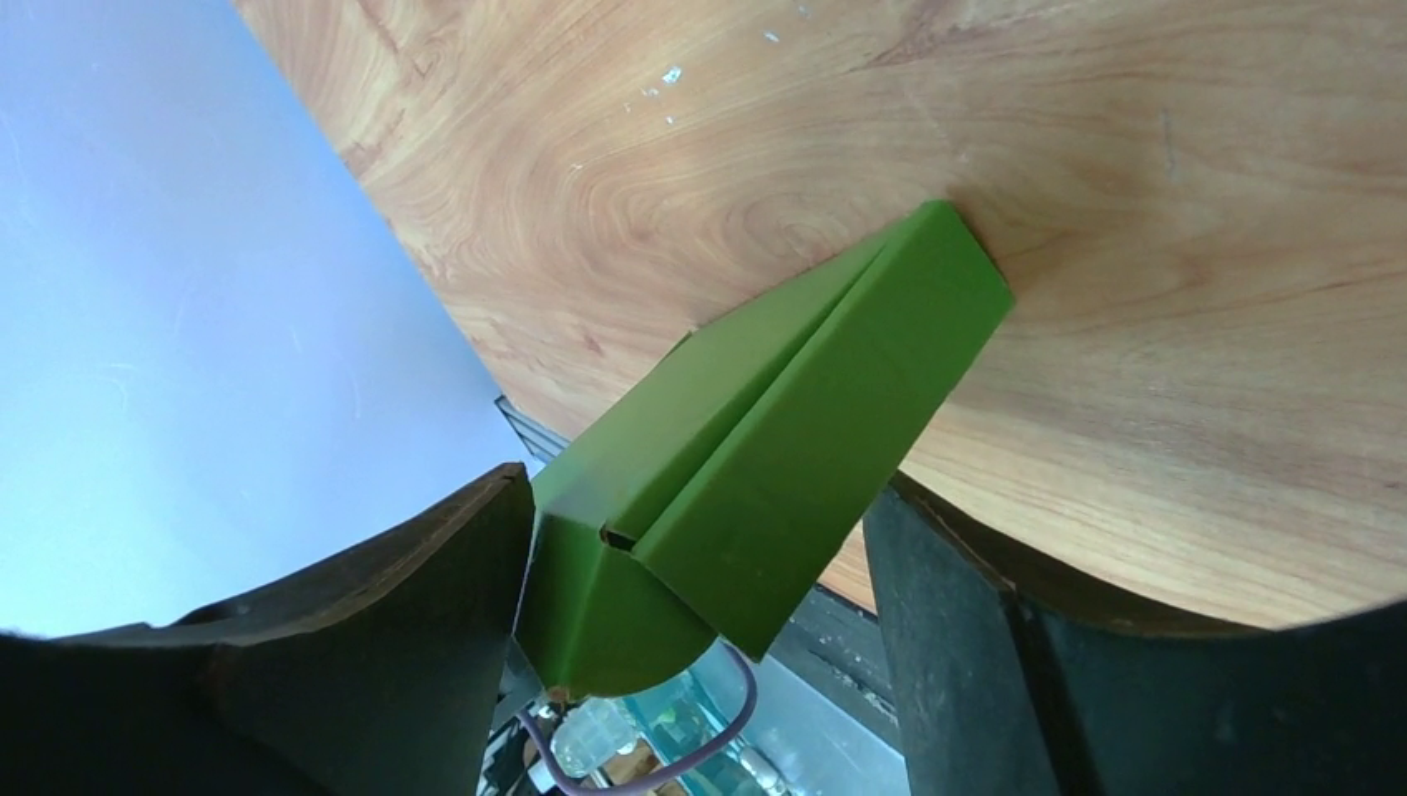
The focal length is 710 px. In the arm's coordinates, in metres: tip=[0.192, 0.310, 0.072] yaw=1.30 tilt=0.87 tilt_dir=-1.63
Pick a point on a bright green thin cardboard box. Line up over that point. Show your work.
Bright green thin cardboard box: pixel (705, 496)
Spot straight below the gripper: (862, 326)
Error right in the picture ≈ 0.021 m (measured parallel to the ground, though from here the point appears left of the landing spot)
Error up in the picture ≈ 0.040 m (measured parallel to the ground, though from here the point appears below the landing spot)
Picture right, in the arm's axes = (cos(yaw), sin(yaw)) = (cos(1.30), sin(1.30)) = (0.267, 0.964)
Picture up, in the arm's axes = (-sin(yaw), cos(yaw)) = (-0.964, 0.267)
Move = error right × picture right + error up × picture up = 0.021 × (0.267, 0.964) + 0.040 × (-0.964, 0.267) = (-0.033, 0.031) m
New position = tip + move = (0.192, 0.310) + (-0.033, 0.031) = (0.159, 0.341) m
Distance to move = √((-0.033)² + 0.031²) = 0.045 m
Lined up already (within 0.02 m)? 0.045 ≥ 0.02, so no
